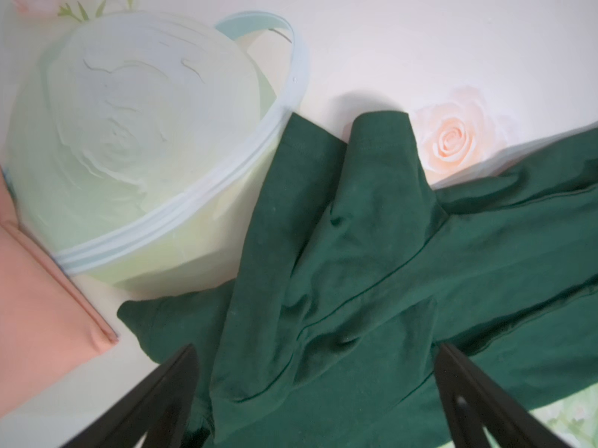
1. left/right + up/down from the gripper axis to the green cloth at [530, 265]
right by 20.5 centimetres / down by 6.1 centimetres
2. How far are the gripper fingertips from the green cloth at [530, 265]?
25.3 centimetres
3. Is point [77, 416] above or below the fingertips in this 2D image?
below
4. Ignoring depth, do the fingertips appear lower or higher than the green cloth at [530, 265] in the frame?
lower
